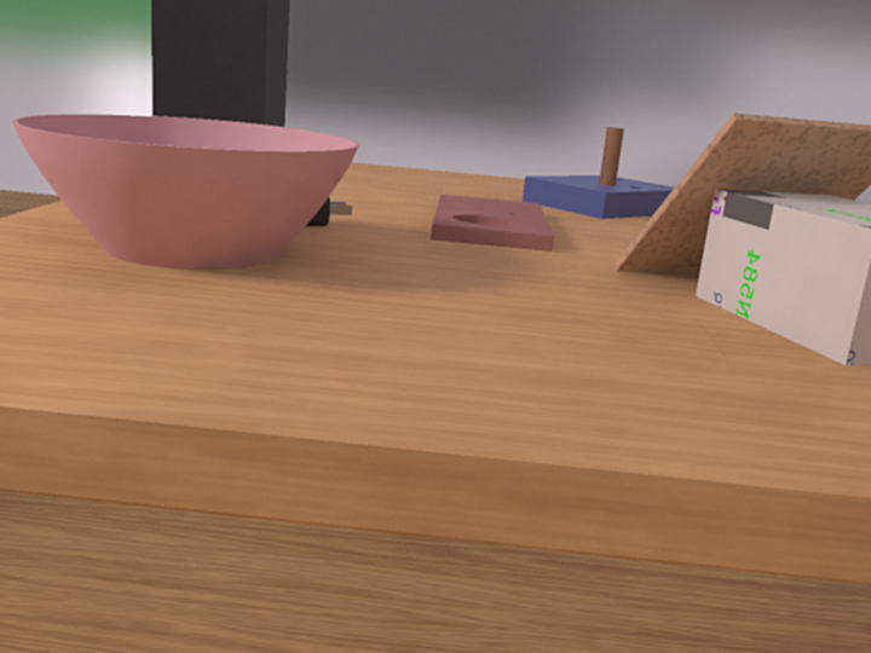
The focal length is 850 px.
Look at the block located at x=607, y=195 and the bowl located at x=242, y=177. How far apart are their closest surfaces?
271 millimeters.
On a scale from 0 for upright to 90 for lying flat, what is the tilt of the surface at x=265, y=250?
38 degrees.
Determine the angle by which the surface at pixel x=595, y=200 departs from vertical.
0 degrees.
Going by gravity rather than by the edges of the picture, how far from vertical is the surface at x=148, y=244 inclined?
37 degrees.
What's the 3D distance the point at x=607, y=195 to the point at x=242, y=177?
378 millimeters.
